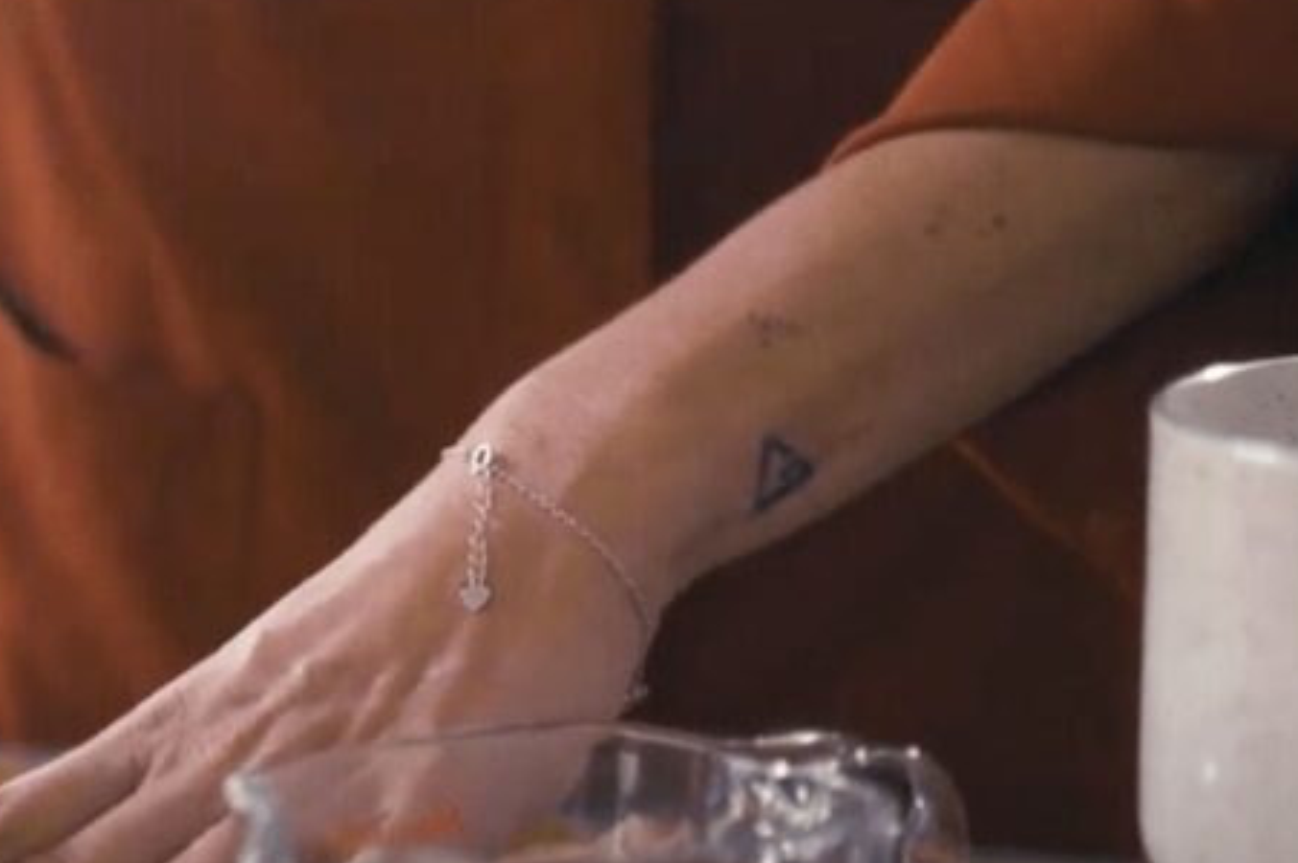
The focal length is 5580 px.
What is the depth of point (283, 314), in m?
1.532
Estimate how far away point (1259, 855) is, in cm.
105.4
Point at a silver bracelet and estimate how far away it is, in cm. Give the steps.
Pixel: (571, 524)
Edges: (444, 461), (646, 651)
Apparent size = √((646 − 444)² + (651 − 461)²) = 277 px
Actual size ≈ 6.1 cm
Distance = focal length × actual size / apparent size = 5580 × 6.1 / 277 = 122.9 cm
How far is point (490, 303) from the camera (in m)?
1.514
